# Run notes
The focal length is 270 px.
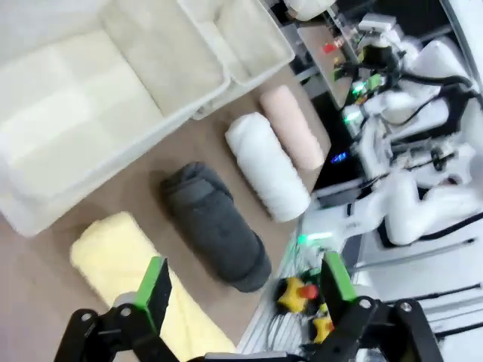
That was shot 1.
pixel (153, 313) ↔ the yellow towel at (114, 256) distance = 0.141m.
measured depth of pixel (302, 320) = 0.782m.
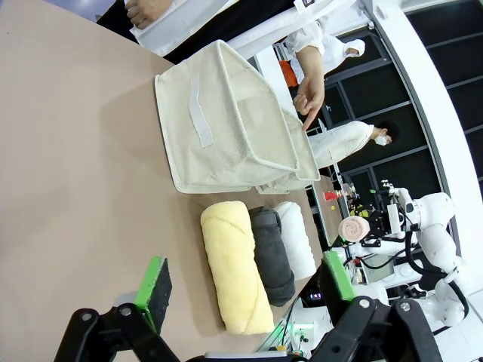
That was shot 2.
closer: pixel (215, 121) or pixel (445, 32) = Pixel (215, 121).
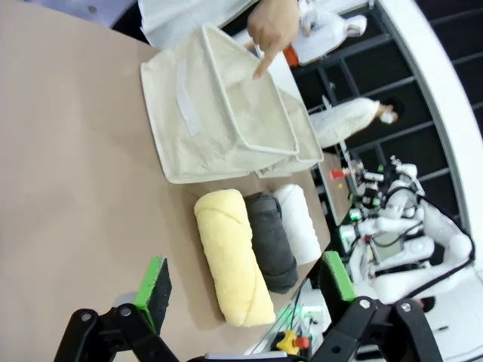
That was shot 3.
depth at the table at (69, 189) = 0.258m.
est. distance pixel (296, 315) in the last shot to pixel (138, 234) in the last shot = 0.820m.
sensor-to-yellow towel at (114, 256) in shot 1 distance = 0.224m.
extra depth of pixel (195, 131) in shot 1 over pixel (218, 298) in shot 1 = 0.060m.
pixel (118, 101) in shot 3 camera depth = 0.358m.
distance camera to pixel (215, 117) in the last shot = 0.355m.
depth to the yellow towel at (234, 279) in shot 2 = 0.395m.
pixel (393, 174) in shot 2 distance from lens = 3.973m.
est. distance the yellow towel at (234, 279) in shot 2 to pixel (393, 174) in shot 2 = 4.371m.
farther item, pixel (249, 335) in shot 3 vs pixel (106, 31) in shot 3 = Pixel (249, 335) in shot 3.
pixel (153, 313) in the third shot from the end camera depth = 0.106m.
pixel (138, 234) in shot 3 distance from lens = 0.325m.
